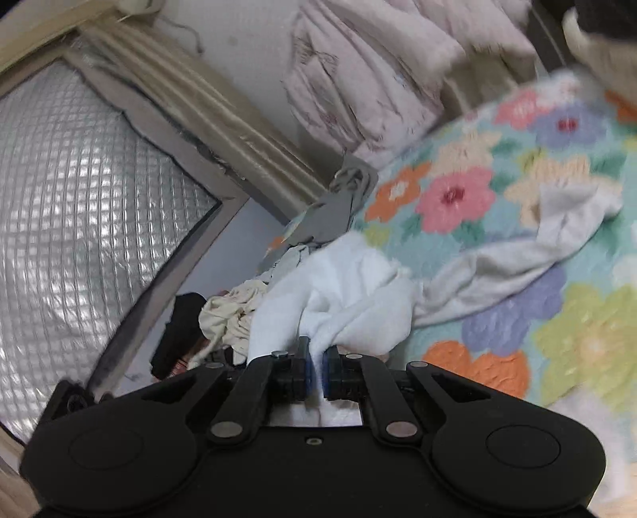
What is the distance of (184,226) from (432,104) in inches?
42.73

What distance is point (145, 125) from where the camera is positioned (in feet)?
3.824

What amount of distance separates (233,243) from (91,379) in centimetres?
89.3

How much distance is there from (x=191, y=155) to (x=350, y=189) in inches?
38.40

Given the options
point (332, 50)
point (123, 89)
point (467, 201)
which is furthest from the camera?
point (123, 89)

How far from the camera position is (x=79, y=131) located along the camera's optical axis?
95.1 cm

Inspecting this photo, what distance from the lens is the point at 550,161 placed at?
0.996 ft

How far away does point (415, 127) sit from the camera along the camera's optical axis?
688mm

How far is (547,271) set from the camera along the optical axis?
235mm

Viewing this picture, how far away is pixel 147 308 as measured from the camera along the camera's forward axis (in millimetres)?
1073

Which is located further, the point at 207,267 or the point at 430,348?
the point at 207,267

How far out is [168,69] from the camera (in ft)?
3.519

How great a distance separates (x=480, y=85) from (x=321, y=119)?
22.69 inches

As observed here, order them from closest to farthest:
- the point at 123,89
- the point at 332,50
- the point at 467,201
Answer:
the point at 467,201 < the point at 332,50 < the point at 123,89

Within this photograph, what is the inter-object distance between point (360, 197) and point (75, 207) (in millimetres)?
1141

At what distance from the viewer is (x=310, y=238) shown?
707 mm

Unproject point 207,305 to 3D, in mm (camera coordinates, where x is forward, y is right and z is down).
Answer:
(691, -256, 65)

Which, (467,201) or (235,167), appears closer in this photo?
(467,201)

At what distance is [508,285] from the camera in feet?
0.843

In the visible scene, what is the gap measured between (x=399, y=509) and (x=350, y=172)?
0.792m

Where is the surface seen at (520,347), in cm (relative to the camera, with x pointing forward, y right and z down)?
(21.8, 18.8, 6.3)

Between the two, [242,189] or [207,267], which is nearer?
[207,267]

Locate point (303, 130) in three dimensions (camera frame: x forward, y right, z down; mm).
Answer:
(1410, -50, -762)
